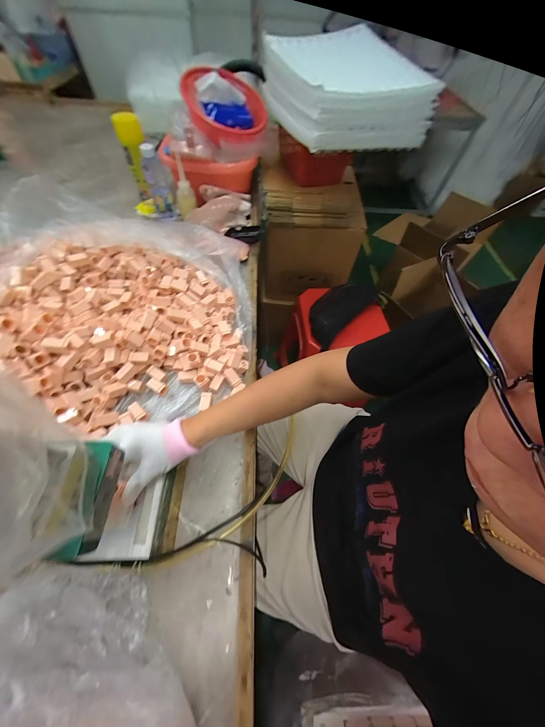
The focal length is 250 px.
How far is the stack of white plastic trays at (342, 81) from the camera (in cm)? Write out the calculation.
Edges: (263, 89), (443, 89)
Physical size ≈ 43.9 cm
Apparent size = 443 - 263 = 180 px
Distance from the camera = focal length · physical size / apparent size = 250 · 43.9 / 180 = 61.0 cm
